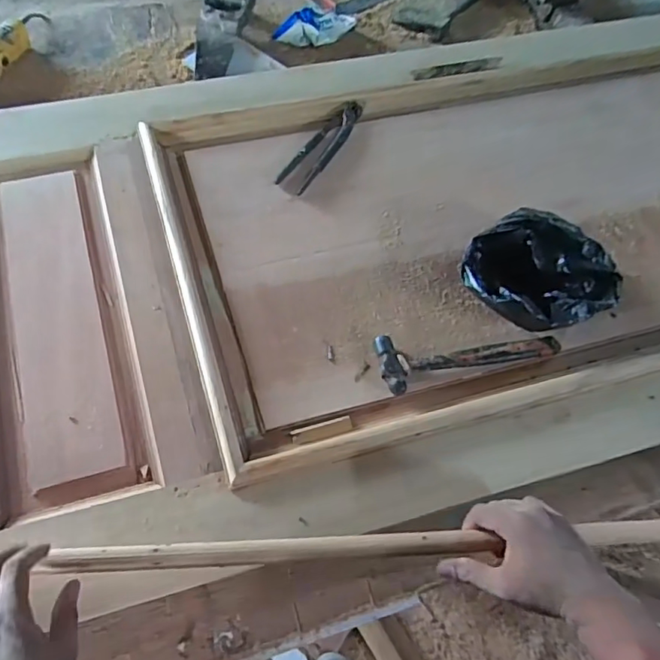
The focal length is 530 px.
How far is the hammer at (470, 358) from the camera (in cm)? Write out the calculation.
Opposite edges: (374, 349), (560, 352)
Physical size across the view ≈ 24.2 cm
Size in the image = √((560 - 374)² + (352 - 349)²) = 186 px
Depth = focal length × physical size / size in the image = 530 × 24.2 / 186 = 69.0 cm
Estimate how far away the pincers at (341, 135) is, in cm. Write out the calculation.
Opposite edges: (353, 101), (279, 184)
Physical size across the view ≈ 18.1 cm
Size in the image = √((353 - 279)² + (184 - 101)²) = 111 px
Depth = focal length × physical size / size in the image = 530 × 18.1 / 111 = 86.4 cm
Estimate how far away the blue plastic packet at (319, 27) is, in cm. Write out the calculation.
Opposite edges: (272, 38), (356, 20)
Physical size across the view ≈ 17.9 cm
Size in the image = √((356 - 272)² + (38 - 20)²) = 86 px
Depth = focal length × physical size / size in the image = 530 × 17.9 / 86 = 110.3 cm
